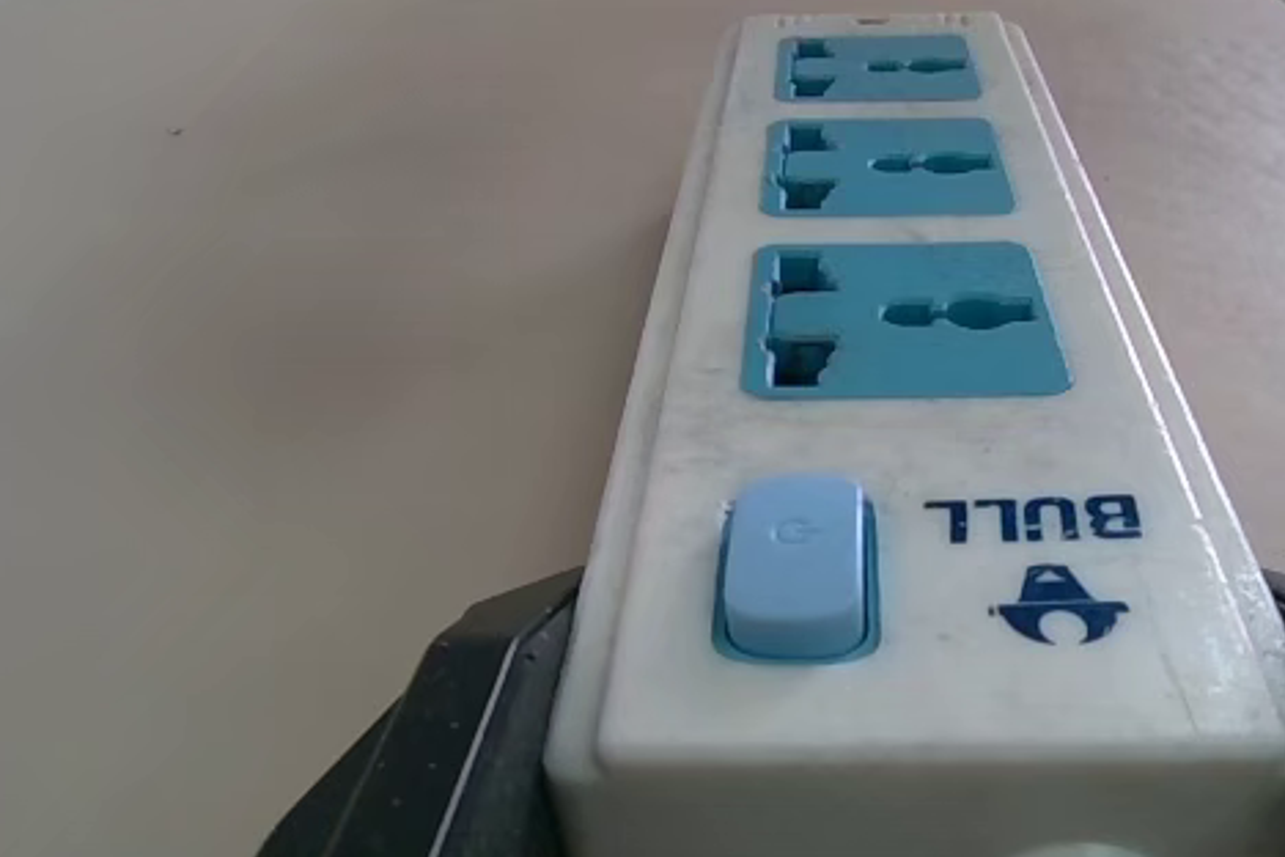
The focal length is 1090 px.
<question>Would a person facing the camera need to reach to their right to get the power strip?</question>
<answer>no</answer>
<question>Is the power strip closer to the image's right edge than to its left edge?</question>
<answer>yes</answer>
